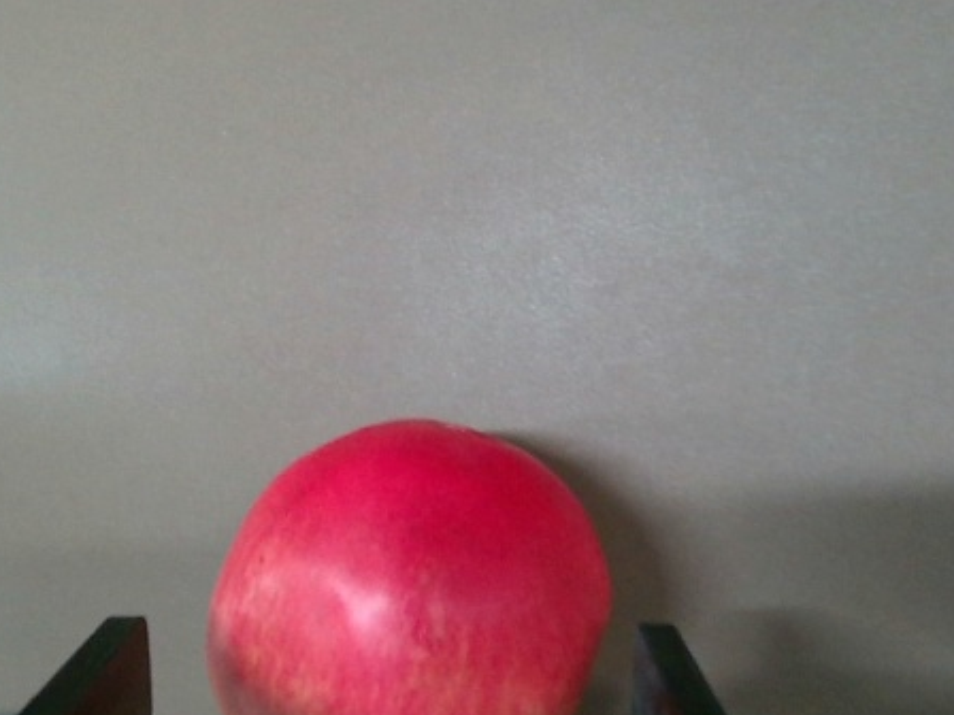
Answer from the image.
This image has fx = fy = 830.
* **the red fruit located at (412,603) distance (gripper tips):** 32 mm
